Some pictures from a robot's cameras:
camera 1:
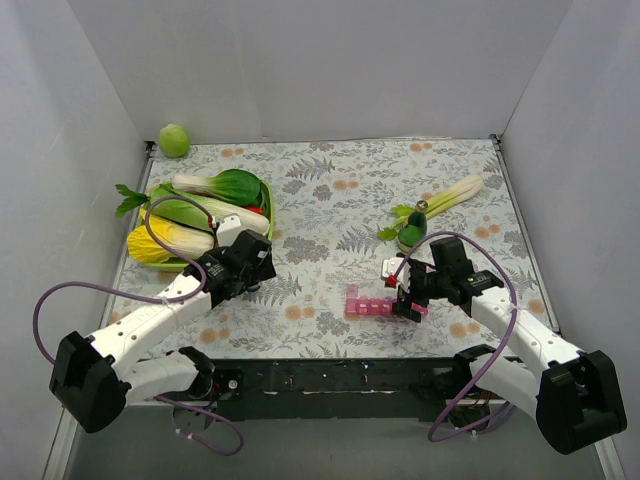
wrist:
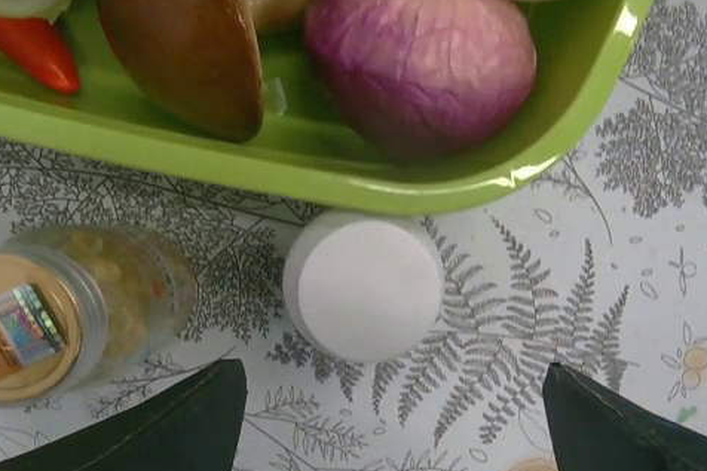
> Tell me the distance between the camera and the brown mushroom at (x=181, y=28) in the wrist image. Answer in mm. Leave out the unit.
160
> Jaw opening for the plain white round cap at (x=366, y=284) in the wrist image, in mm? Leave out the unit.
45
